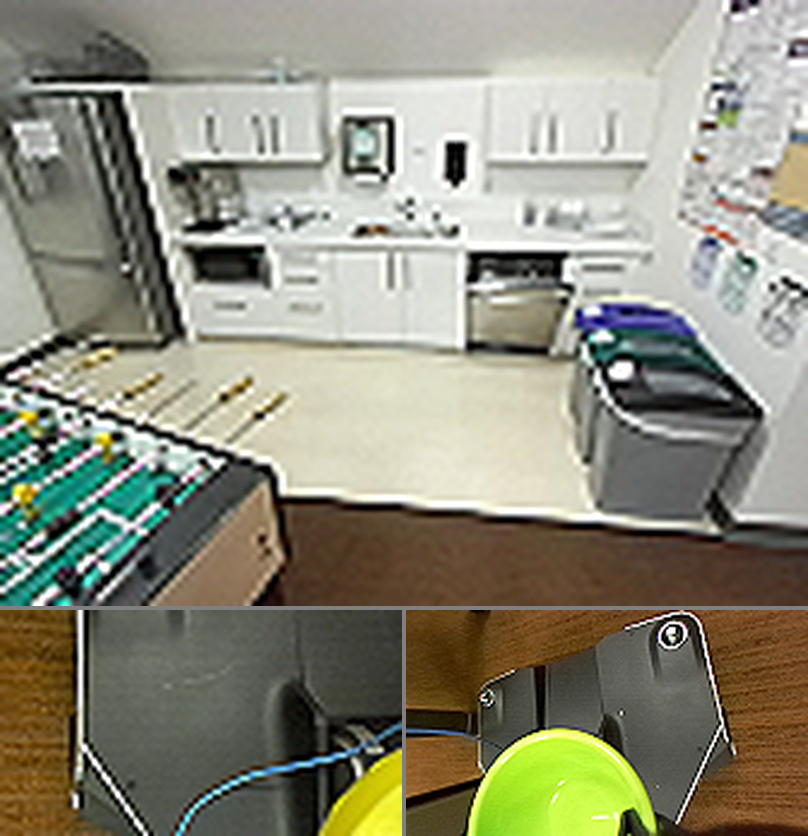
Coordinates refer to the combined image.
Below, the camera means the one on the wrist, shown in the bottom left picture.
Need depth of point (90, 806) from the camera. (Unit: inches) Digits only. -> 16.2
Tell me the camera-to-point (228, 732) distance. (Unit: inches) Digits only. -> 16.8
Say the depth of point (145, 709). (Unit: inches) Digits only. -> 16.6
